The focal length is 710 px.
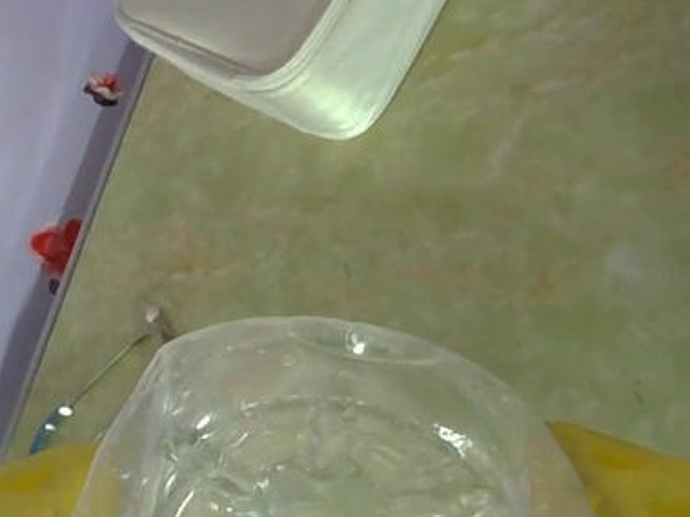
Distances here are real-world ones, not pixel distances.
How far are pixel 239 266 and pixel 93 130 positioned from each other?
1.035ft

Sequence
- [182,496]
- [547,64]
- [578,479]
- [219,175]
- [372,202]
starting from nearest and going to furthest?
[578,479] → [182,496] → [547,64] → [372,202] → [219,175]

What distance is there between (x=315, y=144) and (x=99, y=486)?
44.3 cm

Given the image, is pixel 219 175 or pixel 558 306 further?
pixel 219 175

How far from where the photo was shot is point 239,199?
55.0 cm

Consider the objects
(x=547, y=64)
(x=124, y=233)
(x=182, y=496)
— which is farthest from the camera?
(x=124, y=233)

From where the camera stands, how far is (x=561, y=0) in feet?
1.42

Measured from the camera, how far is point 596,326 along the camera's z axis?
373 mm

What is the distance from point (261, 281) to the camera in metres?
0.52

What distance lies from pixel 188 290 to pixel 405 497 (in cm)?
47.0

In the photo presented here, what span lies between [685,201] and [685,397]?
0.10m

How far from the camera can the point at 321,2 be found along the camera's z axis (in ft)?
1.38

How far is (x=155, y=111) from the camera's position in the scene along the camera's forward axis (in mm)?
647

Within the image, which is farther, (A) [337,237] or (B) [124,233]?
(B) [124,233]

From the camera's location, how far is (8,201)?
0.68 metres

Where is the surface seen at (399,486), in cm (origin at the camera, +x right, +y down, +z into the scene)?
(0.8, 3.2, 10.4)

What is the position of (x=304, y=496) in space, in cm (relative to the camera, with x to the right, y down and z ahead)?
(-0.6, 3.3, 10.3)

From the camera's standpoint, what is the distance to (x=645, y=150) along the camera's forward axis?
38.1 centimetres

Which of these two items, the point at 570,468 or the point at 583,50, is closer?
the point at 570,468

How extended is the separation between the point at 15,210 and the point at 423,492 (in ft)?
2.24

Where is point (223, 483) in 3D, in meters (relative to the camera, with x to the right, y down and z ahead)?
(-0.018, 0.032, 0.103)

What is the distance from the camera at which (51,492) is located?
0.08 meters

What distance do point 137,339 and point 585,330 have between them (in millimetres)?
353
